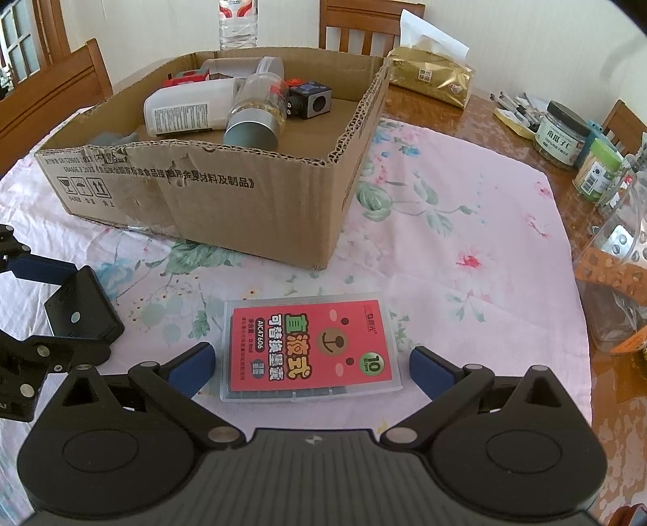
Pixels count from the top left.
Which has more distance from the camera: the white bottle at [239, 24] or the box at [279, 205]? The white bottle
Which is the closer of the two, the gold tissue pack or the red label? The red label
What's the distance from my viewpoint to the grey lid at [252, 126] in mm? About 178 mm
The red label: how long in mm? About 78 mm
